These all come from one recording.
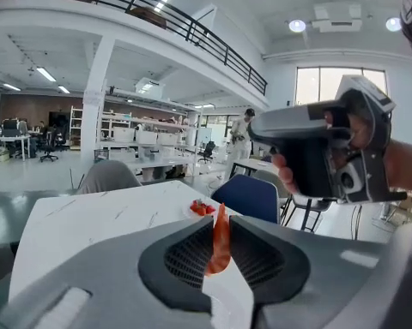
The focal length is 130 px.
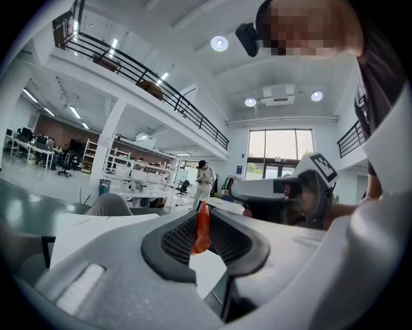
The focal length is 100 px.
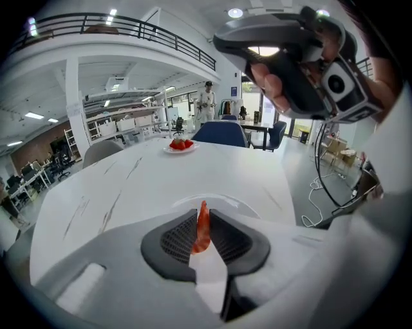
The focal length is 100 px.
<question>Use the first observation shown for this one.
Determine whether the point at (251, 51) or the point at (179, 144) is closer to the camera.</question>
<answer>point at (179, 144)</answer>
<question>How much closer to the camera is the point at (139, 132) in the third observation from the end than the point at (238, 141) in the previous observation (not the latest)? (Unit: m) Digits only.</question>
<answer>3.33</answer>
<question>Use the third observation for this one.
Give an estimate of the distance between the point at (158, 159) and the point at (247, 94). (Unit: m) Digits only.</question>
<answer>5.24</answer>
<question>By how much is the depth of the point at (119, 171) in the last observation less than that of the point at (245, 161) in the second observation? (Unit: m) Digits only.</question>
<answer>4.69</answer>
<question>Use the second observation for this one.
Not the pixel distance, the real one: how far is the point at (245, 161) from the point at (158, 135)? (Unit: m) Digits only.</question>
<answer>4.38</answer>
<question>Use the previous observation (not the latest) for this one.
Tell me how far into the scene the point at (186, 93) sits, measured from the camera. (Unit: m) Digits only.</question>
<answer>3.99</answer>
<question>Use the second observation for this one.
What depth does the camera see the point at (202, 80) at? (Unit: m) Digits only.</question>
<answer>3.54</answer>
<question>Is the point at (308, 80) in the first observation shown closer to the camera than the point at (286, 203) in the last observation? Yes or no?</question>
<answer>No.</answer>
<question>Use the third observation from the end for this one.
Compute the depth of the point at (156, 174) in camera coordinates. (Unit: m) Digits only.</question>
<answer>2.76</answer>
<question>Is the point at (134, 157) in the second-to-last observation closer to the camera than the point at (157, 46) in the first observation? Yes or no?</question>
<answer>No.</answer>
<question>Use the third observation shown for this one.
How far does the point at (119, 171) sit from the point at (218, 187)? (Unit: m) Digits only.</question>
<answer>0.31</answer>
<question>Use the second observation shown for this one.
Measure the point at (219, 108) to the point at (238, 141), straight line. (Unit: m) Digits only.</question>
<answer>2.15</answer>
